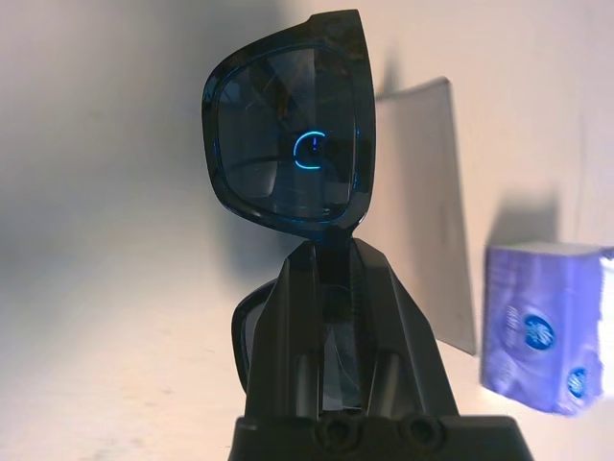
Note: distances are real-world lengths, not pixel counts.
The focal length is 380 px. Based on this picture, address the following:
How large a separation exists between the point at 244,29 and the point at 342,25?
0.102m

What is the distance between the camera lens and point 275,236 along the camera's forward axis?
8.26 inches

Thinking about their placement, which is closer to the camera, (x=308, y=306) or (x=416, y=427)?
(x=416, y=427)

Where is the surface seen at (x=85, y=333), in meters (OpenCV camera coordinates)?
(-0.095, 0.046, 0.166)

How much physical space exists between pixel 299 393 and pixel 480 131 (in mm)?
285

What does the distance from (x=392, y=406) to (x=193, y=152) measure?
0.150 metres

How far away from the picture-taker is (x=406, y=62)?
0.251 meters

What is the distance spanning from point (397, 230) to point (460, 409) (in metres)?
0.175

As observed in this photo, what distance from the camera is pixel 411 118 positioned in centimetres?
21.9

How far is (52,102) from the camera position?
0.154m

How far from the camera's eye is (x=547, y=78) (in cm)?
34.5

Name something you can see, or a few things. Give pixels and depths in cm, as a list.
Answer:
- sunglasses [287, 135]: 11.8 cm

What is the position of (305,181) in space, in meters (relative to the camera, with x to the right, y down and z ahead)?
(0.001, -0.015, 0.120)

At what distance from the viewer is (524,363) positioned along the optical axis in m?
0.282

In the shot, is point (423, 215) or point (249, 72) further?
point (423, 215)

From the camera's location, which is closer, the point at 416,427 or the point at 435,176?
the point at 416,427

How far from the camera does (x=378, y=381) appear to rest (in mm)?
78

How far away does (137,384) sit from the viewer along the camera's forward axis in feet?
0.587
